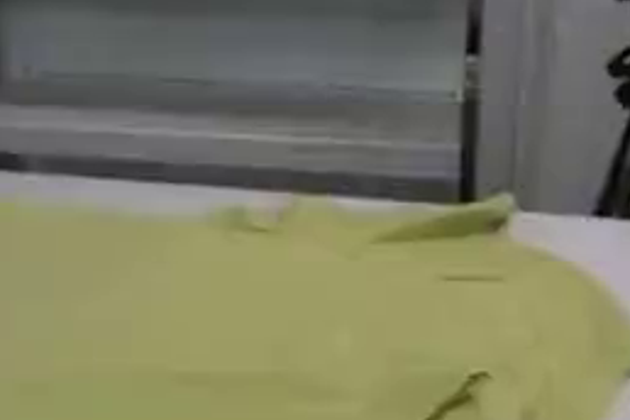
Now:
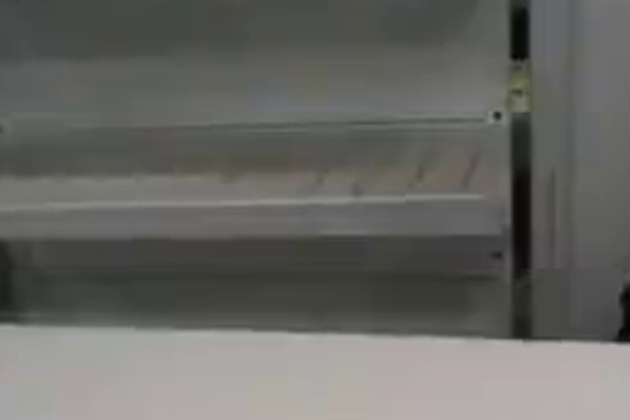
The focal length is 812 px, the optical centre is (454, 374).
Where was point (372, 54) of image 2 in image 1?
[364, 29]
